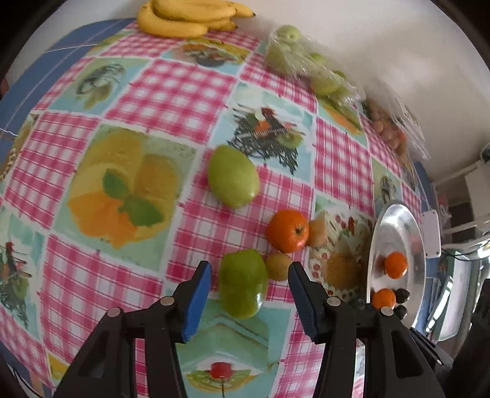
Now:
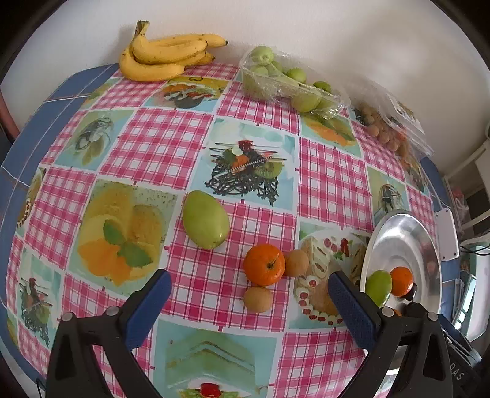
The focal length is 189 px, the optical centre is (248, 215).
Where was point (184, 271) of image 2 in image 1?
[201, 232]
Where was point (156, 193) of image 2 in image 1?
[172, 144]
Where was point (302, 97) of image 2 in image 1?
[324, 81]
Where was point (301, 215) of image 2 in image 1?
[317, 188]
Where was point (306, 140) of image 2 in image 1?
[322, 120]
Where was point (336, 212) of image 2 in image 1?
[345, 192]
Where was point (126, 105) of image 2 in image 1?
[140, 54]
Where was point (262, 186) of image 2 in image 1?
[283, 154]
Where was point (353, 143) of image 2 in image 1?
[361, 133]
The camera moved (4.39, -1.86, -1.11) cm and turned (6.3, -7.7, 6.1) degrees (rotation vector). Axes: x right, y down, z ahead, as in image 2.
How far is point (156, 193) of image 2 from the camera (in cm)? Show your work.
Match in image 1: (172, 144)
Lens distortion: too large to triangulate
Estimated depth ≈ 18.5 cm
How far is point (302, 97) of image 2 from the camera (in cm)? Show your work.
Match in image 1: (324, 81)
Lens distortion: too large to triangulate
Estimated depth ≈ 24.2 cm
